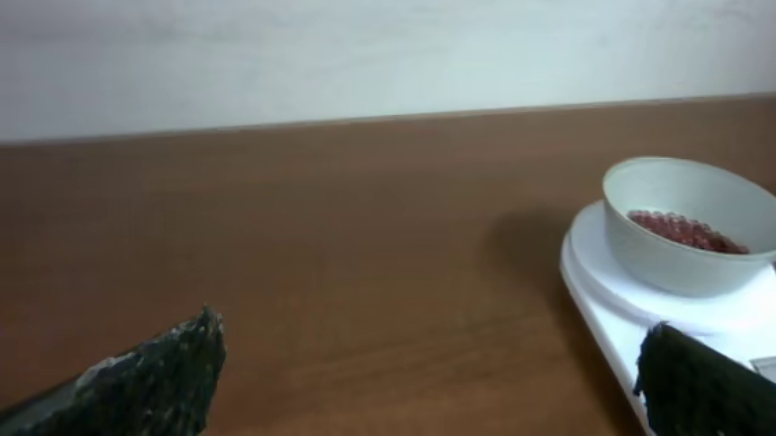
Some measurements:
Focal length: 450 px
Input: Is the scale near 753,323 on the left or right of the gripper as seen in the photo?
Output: right
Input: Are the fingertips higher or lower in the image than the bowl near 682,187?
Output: lower
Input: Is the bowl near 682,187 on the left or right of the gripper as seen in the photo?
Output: right
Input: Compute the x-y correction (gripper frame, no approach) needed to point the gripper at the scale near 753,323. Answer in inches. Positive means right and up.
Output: [8, -5]
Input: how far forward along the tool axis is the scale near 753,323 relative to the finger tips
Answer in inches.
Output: 6
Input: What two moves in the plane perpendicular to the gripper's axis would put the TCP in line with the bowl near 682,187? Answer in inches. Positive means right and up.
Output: [8, -3]
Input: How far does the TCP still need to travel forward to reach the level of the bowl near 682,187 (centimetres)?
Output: 25
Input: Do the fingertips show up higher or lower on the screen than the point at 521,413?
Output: higher
